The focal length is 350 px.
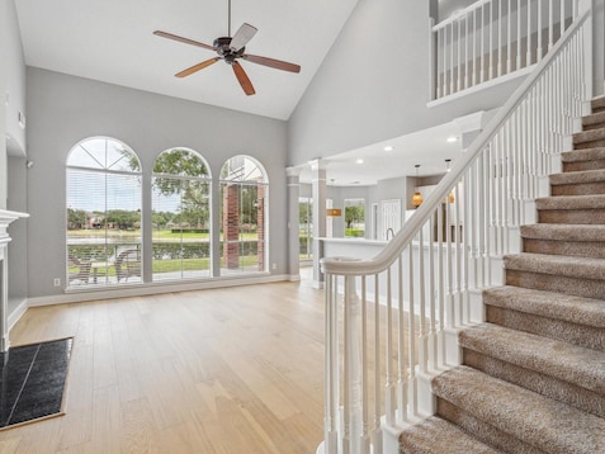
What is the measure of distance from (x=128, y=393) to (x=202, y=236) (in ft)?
13.4

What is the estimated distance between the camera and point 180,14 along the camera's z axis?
4.81 meters

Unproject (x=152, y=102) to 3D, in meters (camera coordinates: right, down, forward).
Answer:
(-2.60, -2.18, 5.97)

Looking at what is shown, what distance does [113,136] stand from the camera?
566 cm

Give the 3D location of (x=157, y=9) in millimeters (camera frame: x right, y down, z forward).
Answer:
(-1998, -3012, 4696)

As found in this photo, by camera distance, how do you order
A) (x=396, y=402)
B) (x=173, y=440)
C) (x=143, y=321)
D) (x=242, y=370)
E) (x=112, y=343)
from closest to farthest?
(x=396, y=402) → (x=173, y=440) → (x=242, y=370) → (x=112, y=343) → (x=143, y=321)

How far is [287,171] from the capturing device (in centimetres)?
747

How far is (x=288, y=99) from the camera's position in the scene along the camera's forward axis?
6.84m

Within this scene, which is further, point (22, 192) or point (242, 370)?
point (22, 192)

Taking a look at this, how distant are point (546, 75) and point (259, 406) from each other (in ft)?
10.5

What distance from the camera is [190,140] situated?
6354 mm

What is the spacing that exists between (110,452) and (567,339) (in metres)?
2.43

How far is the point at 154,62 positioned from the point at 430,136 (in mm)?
4362

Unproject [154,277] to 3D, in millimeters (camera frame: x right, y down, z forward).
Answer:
(-2581, 856, 6082)

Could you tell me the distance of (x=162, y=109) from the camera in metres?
6.06

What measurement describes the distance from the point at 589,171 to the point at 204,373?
323 centimetres

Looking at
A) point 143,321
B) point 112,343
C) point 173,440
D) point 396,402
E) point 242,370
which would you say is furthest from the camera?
point 143,321

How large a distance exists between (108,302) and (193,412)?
3882 mm

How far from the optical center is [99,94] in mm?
5527

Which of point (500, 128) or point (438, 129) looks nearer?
point (500, 128)

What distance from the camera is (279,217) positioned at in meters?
7.41

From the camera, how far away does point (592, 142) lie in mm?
2650
